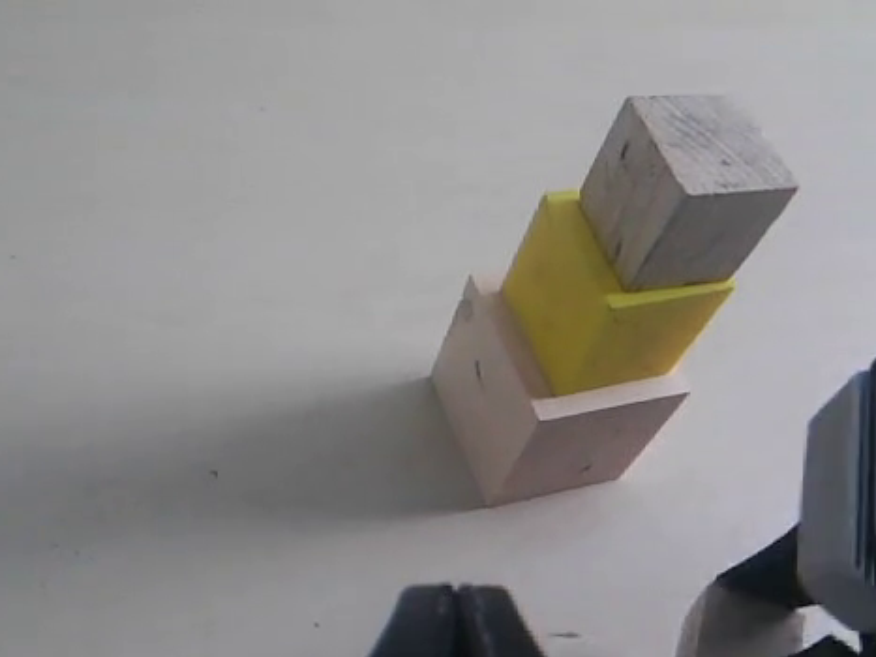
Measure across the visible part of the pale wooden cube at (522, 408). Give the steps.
True size ≈ 10.6 cm
Edges: (436, 365), (629, 462)
Size in pixels = √((629 − 436)² + (462 − 365)²) = 216 px
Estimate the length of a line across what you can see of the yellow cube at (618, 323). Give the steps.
True size ≈ 8.3 cm
Edges: (512, 263), (680, 358)
Size in pixels = √((680 − 512)² + (358 − 263)²) = 193 px
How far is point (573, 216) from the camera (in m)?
0.362
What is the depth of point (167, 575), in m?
0.384
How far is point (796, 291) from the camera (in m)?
0.592
